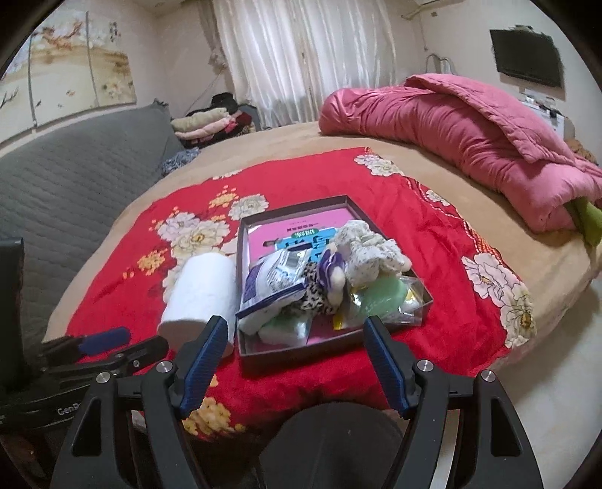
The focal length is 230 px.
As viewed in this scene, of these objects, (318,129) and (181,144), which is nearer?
(318,129)

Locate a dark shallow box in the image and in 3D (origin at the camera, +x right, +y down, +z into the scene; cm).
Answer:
(331, 352), at (3.8, 10.4, 23.9)

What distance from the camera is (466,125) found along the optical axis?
461mm

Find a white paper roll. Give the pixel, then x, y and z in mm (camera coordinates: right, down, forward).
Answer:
(199, 292), at (-114, 40, 255)

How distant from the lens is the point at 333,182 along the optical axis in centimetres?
61.0

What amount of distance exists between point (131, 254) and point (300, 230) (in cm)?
46.5

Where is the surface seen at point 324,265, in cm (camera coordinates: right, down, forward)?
(2.9, 0.8, 24.7)

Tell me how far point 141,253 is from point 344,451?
60.5 cm

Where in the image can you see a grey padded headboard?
(72, 184)

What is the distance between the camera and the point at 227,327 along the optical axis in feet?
0.380

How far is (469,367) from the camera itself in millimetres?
216

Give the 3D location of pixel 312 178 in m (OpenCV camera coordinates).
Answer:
(0.046, -0.230, 0.651)

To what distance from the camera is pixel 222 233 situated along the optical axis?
1.642ft

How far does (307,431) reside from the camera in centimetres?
16.9

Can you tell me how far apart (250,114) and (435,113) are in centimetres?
237.6

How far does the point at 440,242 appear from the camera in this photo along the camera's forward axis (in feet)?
1.100

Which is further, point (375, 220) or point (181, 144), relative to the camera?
point (181, 144)

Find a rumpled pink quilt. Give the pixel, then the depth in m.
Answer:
(470,135), 0.451 m

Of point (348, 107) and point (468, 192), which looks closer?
point (468, 192)

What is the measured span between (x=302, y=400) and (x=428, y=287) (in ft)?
0.710

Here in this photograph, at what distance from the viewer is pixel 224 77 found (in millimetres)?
2119

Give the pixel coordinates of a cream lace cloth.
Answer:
(371,252)
